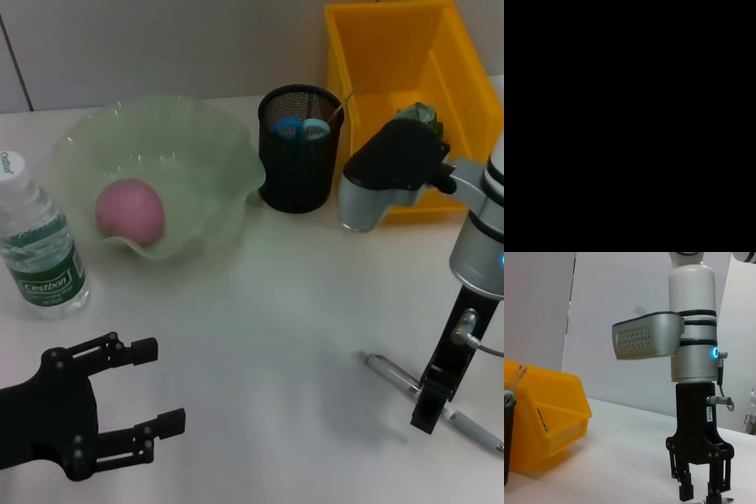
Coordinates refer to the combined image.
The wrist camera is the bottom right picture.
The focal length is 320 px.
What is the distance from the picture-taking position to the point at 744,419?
234.1 cm

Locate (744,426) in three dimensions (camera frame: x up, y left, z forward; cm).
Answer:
(-35.2, -83.7, 235.6)

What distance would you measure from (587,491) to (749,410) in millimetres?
2125

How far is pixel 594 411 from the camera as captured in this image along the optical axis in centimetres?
77.8

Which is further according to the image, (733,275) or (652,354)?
(733,275)

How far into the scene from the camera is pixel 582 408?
0.53 metres

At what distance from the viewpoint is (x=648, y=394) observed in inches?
33.77

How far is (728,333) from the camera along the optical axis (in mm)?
2290

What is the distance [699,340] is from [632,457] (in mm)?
264

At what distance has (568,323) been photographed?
88.1 centimetres

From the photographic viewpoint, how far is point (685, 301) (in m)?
0.36

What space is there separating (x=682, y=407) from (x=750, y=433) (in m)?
2.12

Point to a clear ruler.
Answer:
[516, 378]

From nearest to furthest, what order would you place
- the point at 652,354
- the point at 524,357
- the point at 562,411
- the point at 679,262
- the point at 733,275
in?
1. the point at 652,354
2. the point at 679,262
3. the point at 562,411
4. the point at 524,357
5. the point at 733,275

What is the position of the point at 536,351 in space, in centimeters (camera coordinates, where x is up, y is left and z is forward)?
(6.2, 22.2, 76.5)

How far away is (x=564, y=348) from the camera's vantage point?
2.925 feet

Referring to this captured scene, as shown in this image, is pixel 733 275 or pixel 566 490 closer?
pixel 566 490

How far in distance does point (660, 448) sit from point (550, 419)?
0.21 m
